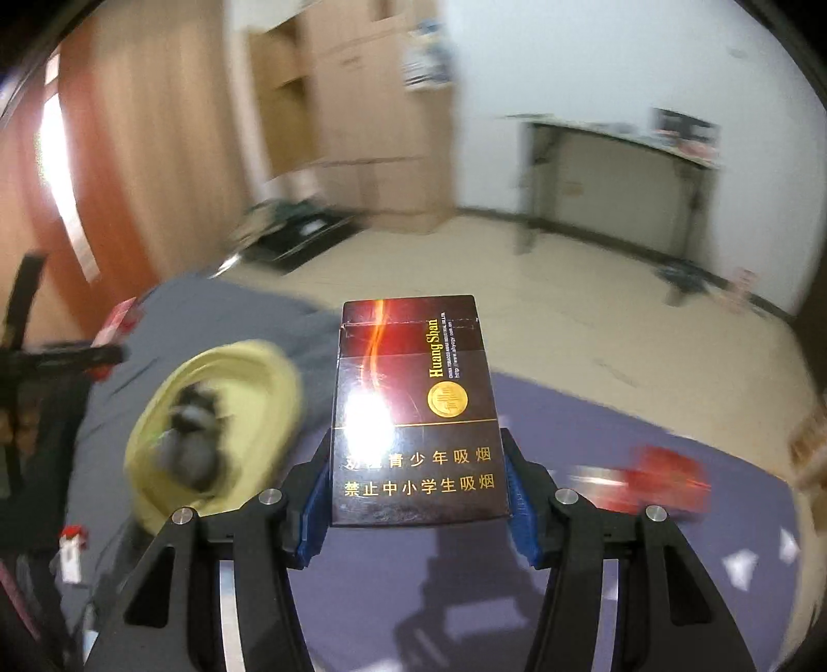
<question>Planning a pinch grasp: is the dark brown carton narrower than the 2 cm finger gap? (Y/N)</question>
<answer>N</answer>
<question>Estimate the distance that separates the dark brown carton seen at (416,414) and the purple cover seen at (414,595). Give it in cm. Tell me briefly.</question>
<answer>roughly 17.3 cm</answer>
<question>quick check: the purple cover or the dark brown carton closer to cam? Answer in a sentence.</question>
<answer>I'd say the dark brown carton.</answer>
